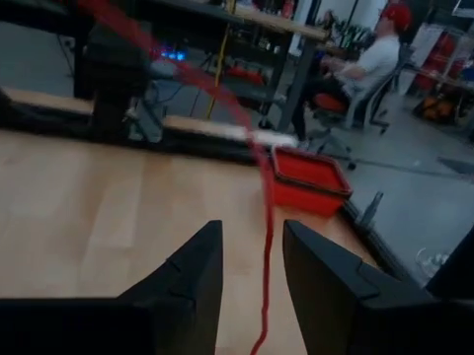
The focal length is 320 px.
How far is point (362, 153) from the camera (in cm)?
313.5
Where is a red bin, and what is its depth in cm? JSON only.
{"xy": [311, 186], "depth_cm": 44.1}
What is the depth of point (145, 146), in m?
0.51
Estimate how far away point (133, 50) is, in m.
0.44
